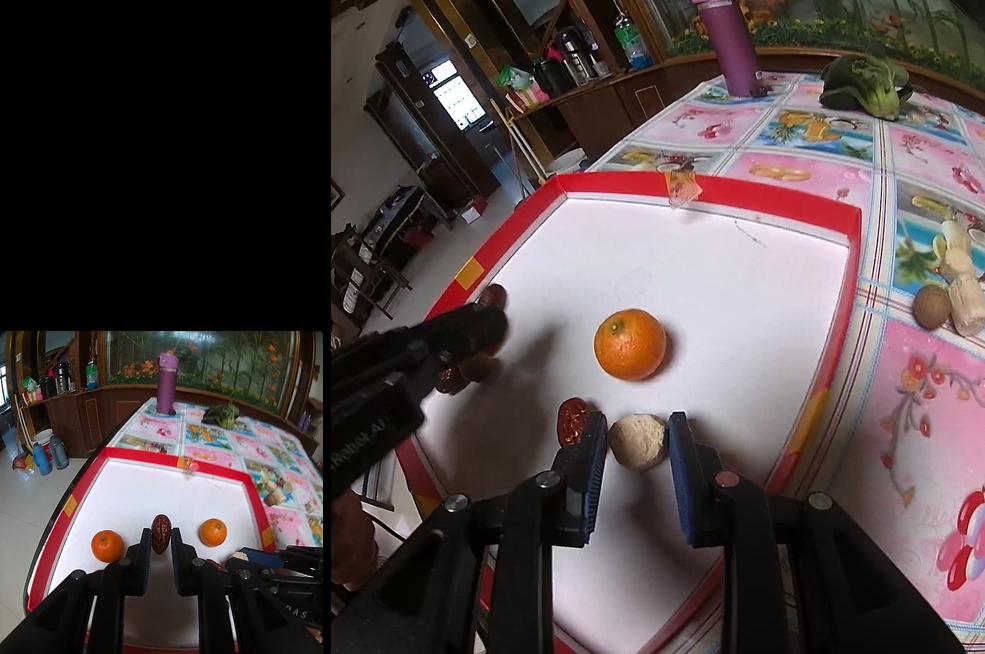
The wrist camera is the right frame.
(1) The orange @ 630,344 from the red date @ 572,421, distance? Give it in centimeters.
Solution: approx 4 cm
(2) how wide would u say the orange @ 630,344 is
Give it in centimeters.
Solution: Around 3 cm across.
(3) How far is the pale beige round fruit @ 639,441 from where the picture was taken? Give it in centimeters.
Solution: Looks like 11 cm.
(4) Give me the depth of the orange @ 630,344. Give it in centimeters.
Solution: Somewhere near 13 cm.
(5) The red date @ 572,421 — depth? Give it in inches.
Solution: Its depth is about 5 in.
